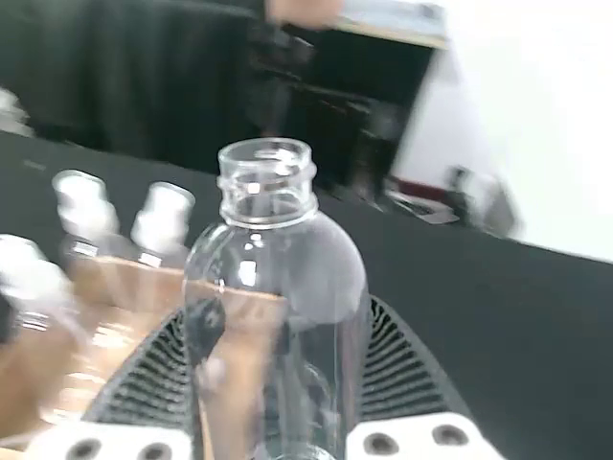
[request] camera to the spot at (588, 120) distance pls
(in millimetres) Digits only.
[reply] 1021
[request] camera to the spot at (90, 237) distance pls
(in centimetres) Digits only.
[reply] 28.3
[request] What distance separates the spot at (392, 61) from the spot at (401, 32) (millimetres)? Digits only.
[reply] 111
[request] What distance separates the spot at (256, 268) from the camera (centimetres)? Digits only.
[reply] 12.5
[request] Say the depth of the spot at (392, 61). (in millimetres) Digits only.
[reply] 1540
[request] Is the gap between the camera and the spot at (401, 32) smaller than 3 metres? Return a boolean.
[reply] True
